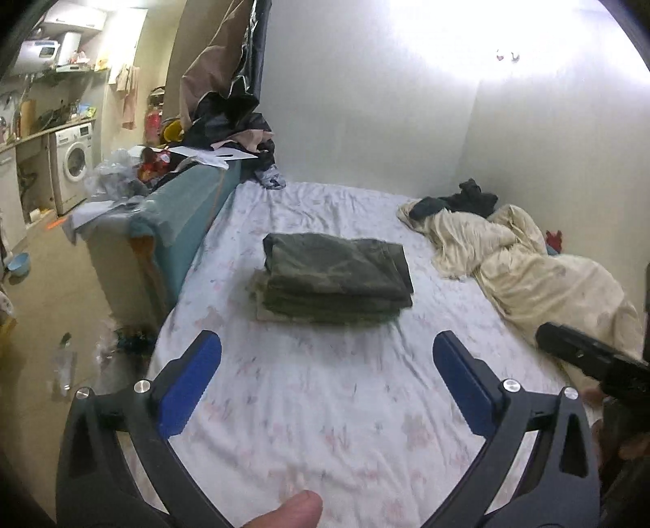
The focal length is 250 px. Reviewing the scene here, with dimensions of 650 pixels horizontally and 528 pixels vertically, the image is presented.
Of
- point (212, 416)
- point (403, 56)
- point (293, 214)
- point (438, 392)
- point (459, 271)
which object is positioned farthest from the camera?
point (403, 56)

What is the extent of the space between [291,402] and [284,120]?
1.440 metres

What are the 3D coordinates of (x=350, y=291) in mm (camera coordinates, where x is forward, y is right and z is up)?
(458, 44, -56)

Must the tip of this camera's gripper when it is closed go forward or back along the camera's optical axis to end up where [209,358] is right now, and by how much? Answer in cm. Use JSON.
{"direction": "back", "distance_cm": 3.5}

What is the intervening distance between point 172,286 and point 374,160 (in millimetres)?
1447

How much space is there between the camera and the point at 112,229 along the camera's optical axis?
1.036ft

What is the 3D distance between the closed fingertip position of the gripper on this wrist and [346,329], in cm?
41.8

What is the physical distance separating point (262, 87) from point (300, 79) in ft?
0.752

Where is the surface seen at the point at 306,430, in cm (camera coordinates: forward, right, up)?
(32.1, -3.1, -26.2)

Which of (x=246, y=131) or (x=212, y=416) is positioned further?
(x=246, y=131)

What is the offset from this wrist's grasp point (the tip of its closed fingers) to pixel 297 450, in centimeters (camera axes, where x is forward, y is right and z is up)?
(15.7, -4.3, -24.4)

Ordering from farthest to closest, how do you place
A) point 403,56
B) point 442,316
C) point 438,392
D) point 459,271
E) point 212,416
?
point 403,56 → point 459,271 → point 442,316 → point 438,392 → point 212,416

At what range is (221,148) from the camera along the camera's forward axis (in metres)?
0.871

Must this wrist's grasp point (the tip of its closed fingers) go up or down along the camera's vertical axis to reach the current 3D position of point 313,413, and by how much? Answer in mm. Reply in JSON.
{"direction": "down", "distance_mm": 213}

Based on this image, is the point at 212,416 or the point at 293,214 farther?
the point at 293,214

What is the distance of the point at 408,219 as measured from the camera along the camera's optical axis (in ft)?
3.962

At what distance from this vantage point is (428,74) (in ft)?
4.013

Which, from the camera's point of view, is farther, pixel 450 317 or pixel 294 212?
pixel 294 212

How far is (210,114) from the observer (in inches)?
31.15

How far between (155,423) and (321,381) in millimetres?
399

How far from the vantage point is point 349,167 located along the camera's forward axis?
1520 millimetres

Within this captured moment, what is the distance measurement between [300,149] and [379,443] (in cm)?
148.9

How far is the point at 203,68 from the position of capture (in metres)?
0.785

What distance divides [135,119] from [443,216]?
3145 millimetres

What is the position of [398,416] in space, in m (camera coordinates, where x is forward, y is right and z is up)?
(0.369, 0.129, -0.279)

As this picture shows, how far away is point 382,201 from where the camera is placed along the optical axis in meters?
1.418

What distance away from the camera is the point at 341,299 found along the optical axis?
0.476m
